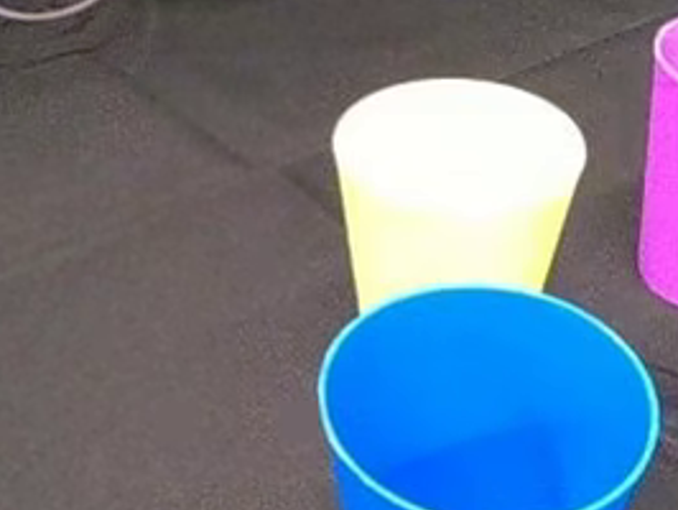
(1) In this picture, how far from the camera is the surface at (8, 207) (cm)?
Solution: 38 centimeters.
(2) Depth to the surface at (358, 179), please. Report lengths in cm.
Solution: 24 centimeters.
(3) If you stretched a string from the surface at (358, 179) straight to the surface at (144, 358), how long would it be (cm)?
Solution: 11 centimeters.
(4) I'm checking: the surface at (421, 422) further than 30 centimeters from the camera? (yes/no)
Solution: No.
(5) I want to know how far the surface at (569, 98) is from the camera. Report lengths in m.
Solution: 0.44 meters.
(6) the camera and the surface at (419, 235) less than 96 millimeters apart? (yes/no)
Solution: No.
